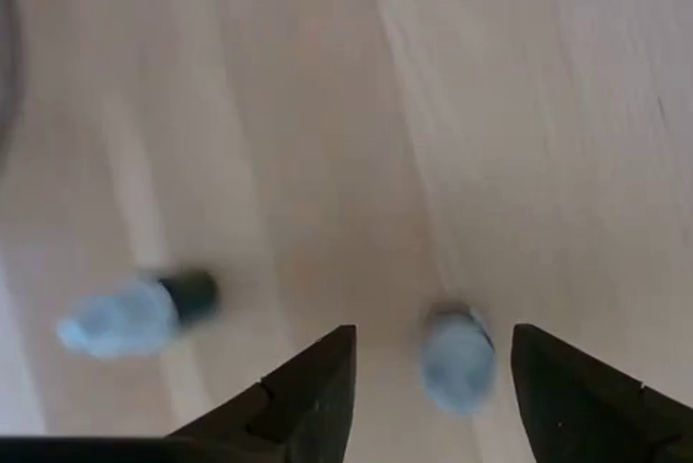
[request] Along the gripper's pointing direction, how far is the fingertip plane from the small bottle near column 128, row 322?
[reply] 0.014 m
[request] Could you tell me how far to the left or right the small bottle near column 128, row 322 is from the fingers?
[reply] left 0.081 m
